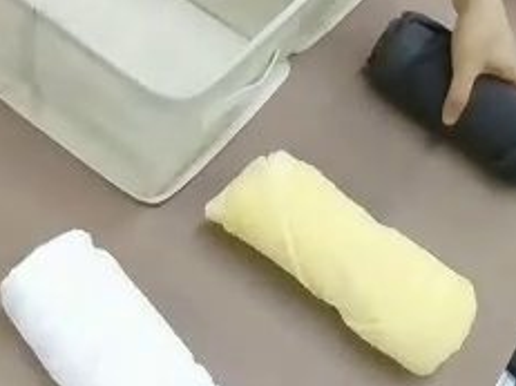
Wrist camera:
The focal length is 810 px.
1. When passing the white roll at column 97, row 333 over to the yellow roll at column 409, row 304, does the object travel rightward in the photo?
yes
2. Suppose I flip the picture like a mirror. Where does the white roll at column 97, row 333 land relative to the yellow roll at column 409, row 304: left or right?
right
